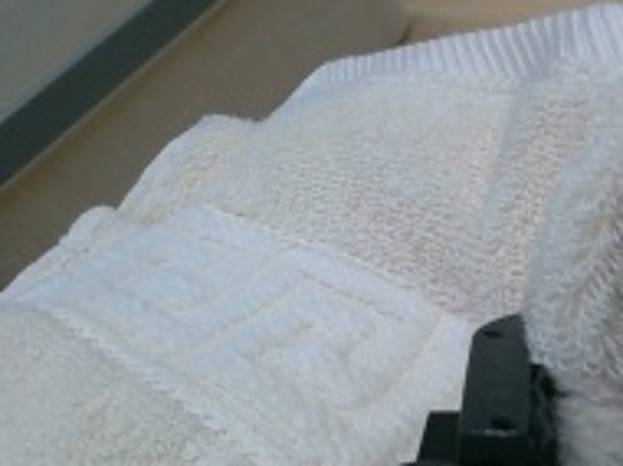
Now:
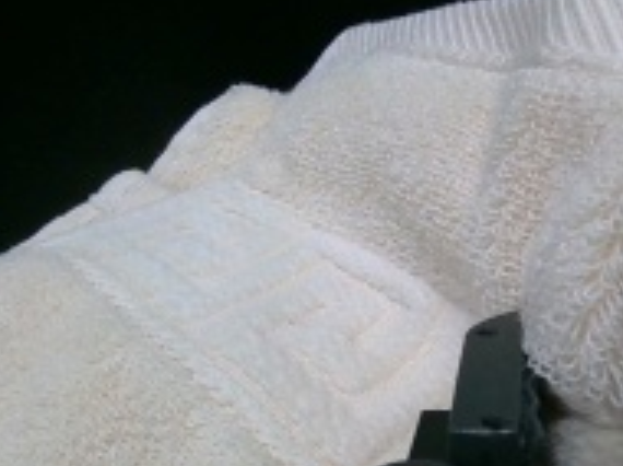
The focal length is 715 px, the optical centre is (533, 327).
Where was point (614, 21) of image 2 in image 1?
moved
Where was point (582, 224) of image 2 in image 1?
moved
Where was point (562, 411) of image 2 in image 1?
moved
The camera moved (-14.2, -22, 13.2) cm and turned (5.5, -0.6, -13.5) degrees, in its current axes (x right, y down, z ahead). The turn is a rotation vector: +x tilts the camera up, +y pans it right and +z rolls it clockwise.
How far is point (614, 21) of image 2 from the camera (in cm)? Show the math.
Same point in image 1: it moved, so can't triangulate
Estimated depth ≈ 10.9 cm
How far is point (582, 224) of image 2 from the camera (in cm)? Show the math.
Same point in image 1: it moved, so can't triangulate
Estimated depth ≈ 9.1 cm
